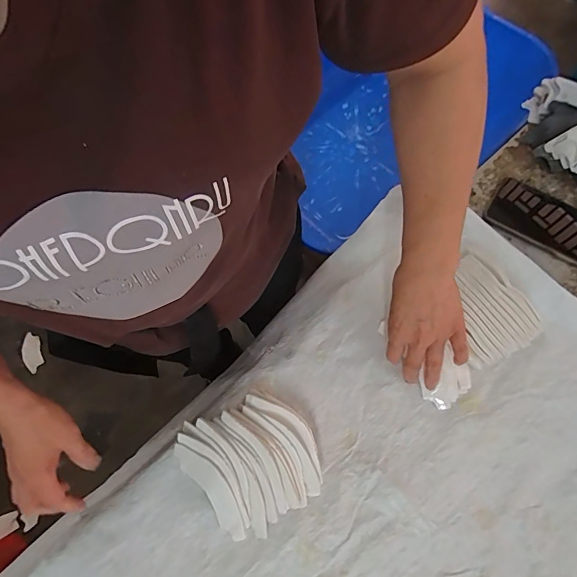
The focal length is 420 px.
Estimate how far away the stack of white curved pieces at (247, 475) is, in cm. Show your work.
Endpoints: (186, 422), (265, 538)
Physical span ≈ 15.2 cm
Span in pixels = √((265 - 186)² + (538 - 422)²) = 140 px
Distance = focal length × physical span / span in pixels = 420 × 15.2 / 140 = 45.6 cm
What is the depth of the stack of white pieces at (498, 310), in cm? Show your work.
Endpoints: (468, 252), (486, 366)
Physical span ≈ 13.5 cm
Span in pixels = √((486 - 468)² + (366 - 252)²) = 115 px
Distance = focal length × physical span / span in pixels = 420 × 13.5 / 115 = 49.3 cm
